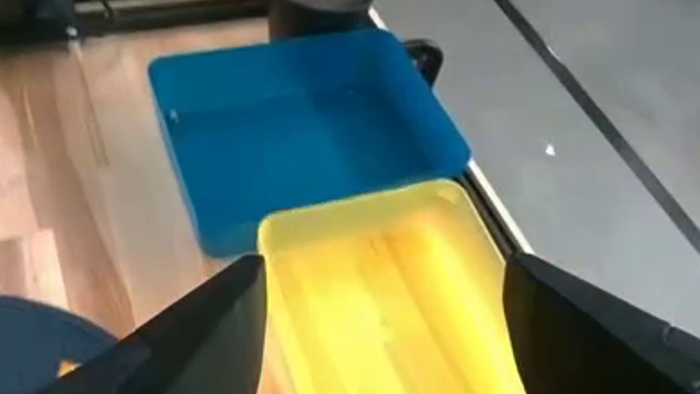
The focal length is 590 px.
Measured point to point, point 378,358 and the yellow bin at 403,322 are 0.040 m apart.
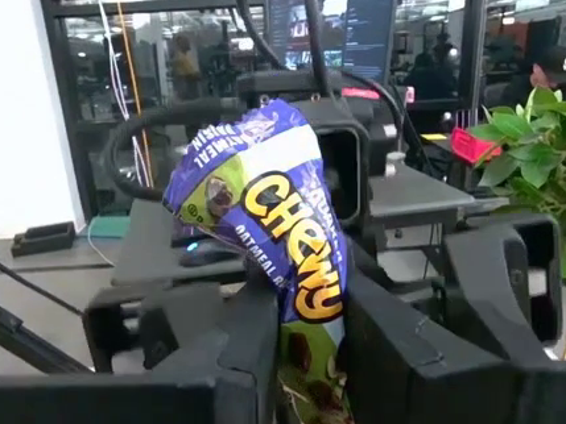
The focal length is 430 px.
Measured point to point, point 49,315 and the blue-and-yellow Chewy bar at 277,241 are 2.709 m apart.
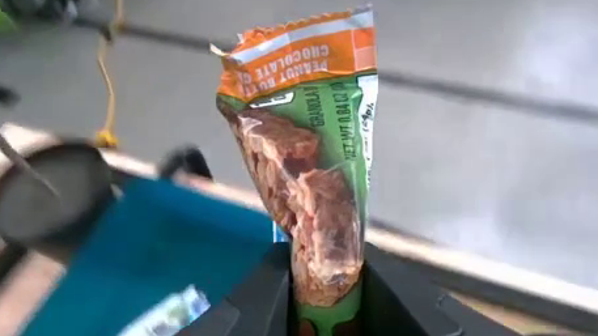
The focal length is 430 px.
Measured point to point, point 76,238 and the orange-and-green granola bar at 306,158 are 0.366 m apart.
